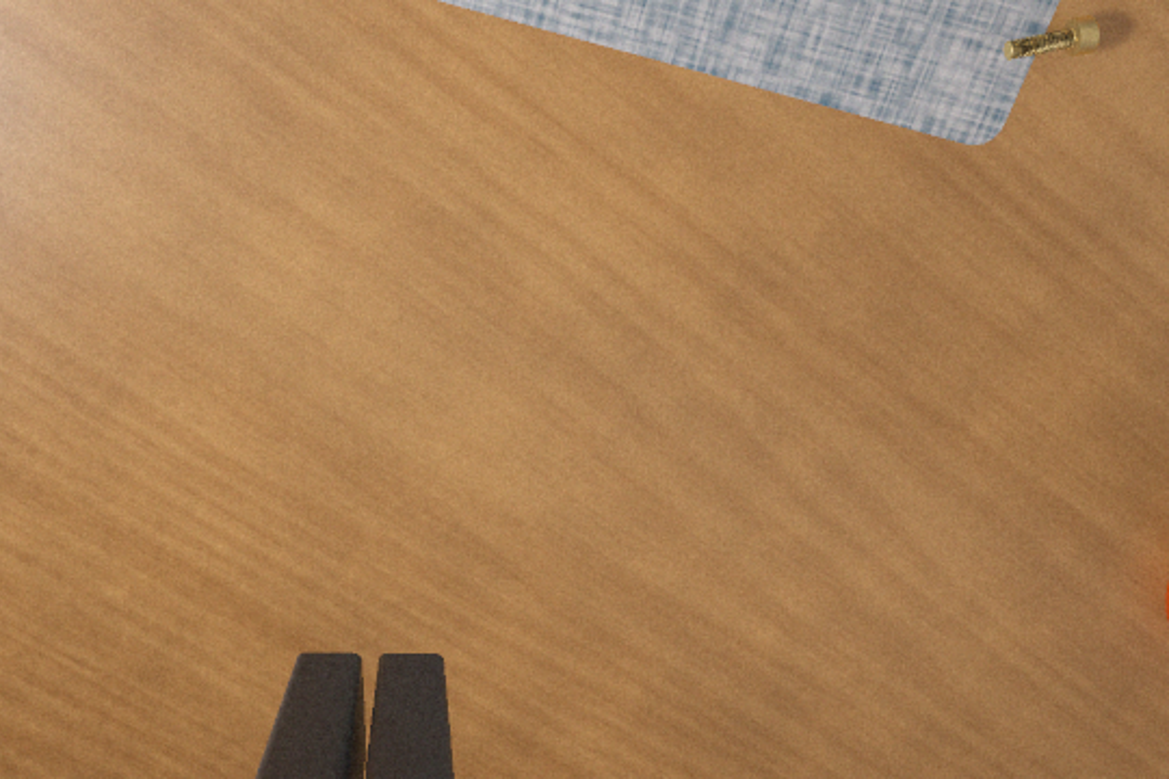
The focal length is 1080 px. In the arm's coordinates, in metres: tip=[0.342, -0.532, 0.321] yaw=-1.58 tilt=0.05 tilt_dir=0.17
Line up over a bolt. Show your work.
Bolt: pixel (1066, 40)
Going straight down, the gripper lands at: (449, 166)
Gap right in the picture ≈ 0.190 m
Gap up in the picture ≈ 0.042 m
Picture right, in the arm's axes = (cos(yaw), sin(yaw)) = (cos(-1.58), sin(-1.58)) = (-0.009, -1.000)
Picture up, in the arm's axes = (-sin(yaw), cos(yaw)) = (1.000, -0.009)
Move = gap right × picture right + gap up × picture up = 0.190 × (-0.009, -1.000) + 0.042 × (1.000, -0.009) = (0.040, -0.190) m
Target = tip + move = (0.342, -0.532) + (0.040, -0.190) = (0.382, -0.722) m
Distance to move = √(0.040² + (-0.190)²) = 0.194 m
Lined up already (within 0.02 m)? 0.194 ≥ 0.02, so no
